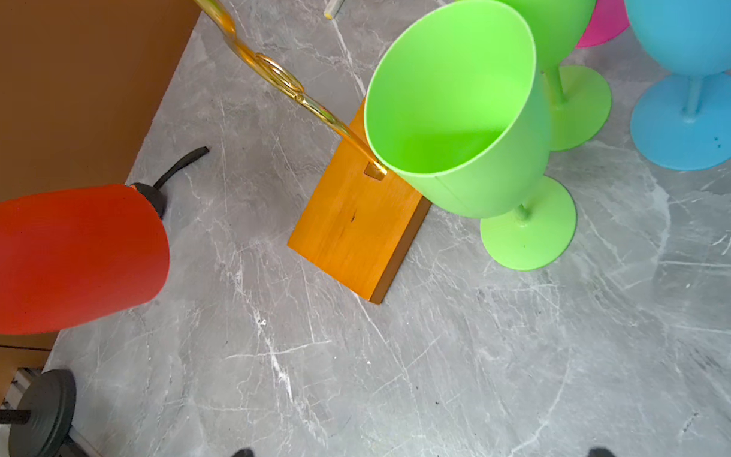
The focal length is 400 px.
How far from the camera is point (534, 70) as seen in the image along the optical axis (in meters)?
0.153

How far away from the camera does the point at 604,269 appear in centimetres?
26.1

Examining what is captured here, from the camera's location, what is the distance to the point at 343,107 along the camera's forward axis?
1.536 feet

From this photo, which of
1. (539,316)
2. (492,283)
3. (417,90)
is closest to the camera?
(417,90)

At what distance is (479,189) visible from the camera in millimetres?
176

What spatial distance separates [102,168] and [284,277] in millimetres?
467

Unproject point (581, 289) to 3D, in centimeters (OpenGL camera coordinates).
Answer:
(15.3, -4.1, -26.5)

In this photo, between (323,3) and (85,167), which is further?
(85,167)

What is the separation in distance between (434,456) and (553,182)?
0.702 feet

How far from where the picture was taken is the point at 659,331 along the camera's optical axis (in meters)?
0.231

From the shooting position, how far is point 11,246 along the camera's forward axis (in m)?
0.239

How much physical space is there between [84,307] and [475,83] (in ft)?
0.841

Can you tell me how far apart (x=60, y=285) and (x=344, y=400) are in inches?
8.23

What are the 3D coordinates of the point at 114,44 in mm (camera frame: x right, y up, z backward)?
(-392, 273, -714)

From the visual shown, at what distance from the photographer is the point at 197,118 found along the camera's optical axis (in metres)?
0.638

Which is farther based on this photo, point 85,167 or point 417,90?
point 85,167

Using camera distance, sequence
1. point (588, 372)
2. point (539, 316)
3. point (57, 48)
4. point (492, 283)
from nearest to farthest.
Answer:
point (588, 372) < point (539, 316) < point (492, 283) < point (57, 48)

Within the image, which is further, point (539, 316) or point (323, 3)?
point (323, 3)

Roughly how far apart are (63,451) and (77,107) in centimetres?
45.8

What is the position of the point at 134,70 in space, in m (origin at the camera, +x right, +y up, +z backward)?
(-0.376, 0.245, -0.739)

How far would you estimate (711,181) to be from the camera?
23.9cm

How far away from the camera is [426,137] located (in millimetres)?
227

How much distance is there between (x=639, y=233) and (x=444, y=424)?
0.189m
